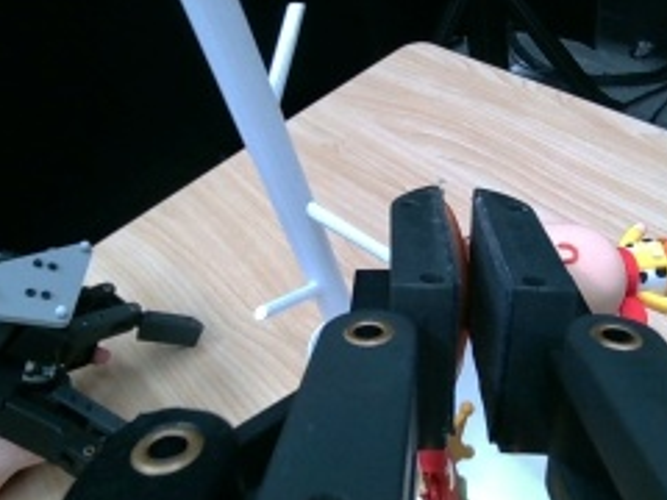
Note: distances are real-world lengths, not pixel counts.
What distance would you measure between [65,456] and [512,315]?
12.51 inches

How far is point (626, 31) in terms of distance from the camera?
1413mm

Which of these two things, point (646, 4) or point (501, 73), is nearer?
point (501, 73)

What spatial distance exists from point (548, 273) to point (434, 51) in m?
0.58

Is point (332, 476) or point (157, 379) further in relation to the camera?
point (157, 379)

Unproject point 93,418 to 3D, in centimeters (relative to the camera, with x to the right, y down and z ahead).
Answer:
(-12.5, 8.8, 33.9)

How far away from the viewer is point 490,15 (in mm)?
1350

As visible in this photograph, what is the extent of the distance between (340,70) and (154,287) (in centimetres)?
82.0

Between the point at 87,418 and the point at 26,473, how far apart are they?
10.4 cm

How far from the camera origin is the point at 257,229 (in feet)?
1.66

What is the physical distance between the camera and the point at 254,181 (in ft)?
1.80

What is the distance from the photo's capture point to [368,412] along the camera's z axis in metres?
0.06

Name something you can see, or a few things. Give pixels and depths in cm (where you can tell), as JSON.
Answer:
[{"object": "figurine", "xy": [654, 268]}, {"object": "post", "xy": [251, 95], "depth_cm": 23.7}]

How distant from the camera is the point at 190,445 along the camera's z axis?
6.2cm

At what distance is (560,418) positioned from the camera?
7.6cm

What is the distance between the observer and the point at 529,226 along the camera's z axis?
93 mm

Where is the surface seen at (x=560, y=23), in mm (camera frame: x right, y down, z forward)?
(549, -550, 1386)

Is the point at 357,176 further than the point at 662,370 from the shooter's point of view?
Yes
